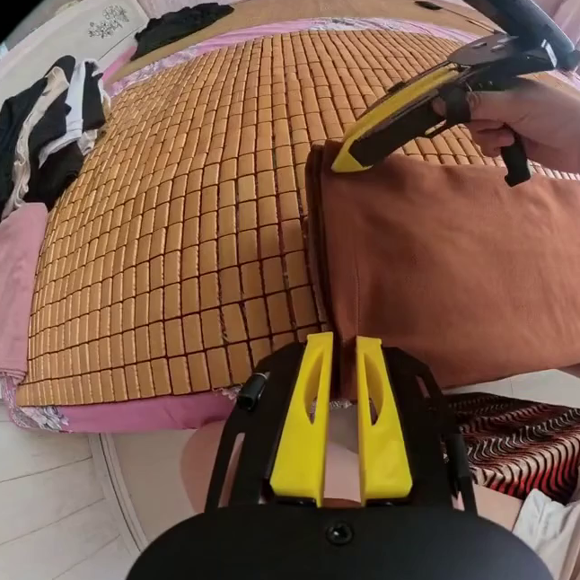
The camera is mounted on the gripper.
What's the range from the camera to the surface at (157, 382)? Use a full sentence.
In this image, the depth of the surface at (157, 382) is roughly 29.0 centimeters.
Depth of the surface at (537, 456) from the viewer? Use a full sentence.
From the lens, the surface at (537, 456) is about 17.8 centimeters away.
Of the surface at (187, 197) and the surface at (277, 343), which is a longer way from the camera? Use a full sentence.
In terms of distance to the camera, between the surface at (187, 197) and the surface at (277, 343) the larger belongs to the surface at (187, 197).
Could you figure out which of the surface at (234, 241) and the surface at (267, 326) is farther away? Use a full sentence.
In terms of distance to the camera, between the surface at (234, 241) and the surface at (267, 326) the larger belongs to the surface at (234, 241).
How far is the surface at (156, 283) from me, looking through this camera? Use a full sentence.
By my estimate, the surface at (156, 283) is 33.1 centimeters from the camera.
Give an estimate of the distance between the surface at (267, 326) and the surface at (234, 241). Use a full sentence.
A straight line from the surface at (267, 326) to the surface at (234, 241) would be 12.0 centimeters long.
